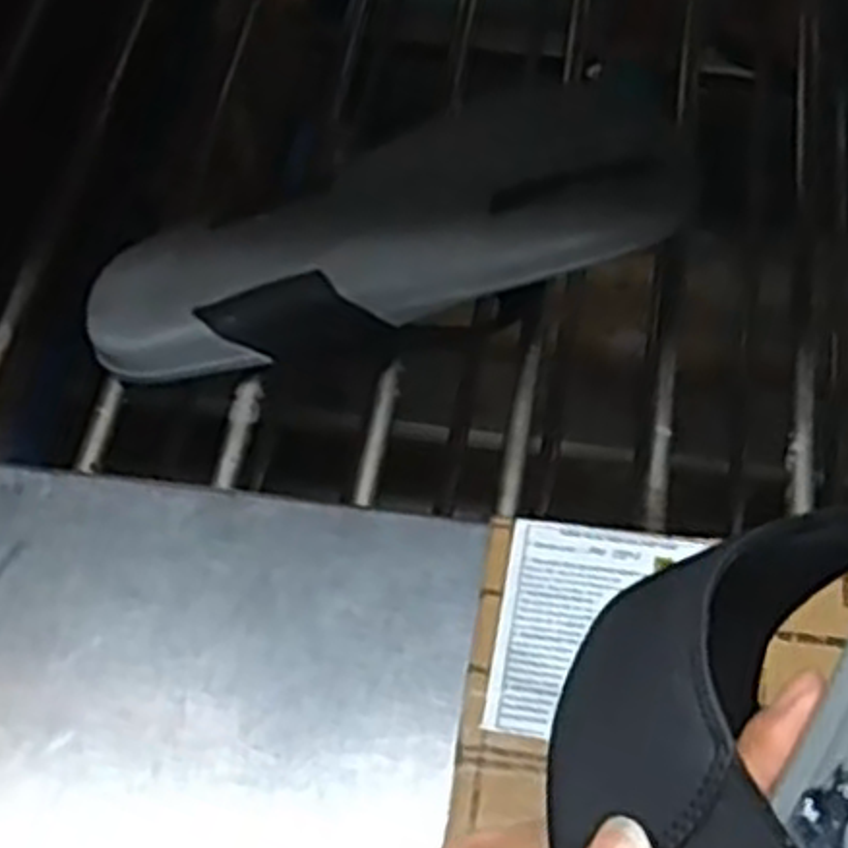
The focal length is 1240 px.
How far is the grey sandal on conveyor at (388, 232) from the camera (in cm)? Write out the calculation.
Opposite edges: (85, 331), (683, 140)
True span ≈ 27.7 cm
Span in the image = √((683 − 85)² + (331 − 140)²) = 628 px
Depth = focal length × true span ÷ span in the image = 1240 × 27.7 ÷ 628 = 54.7 cm
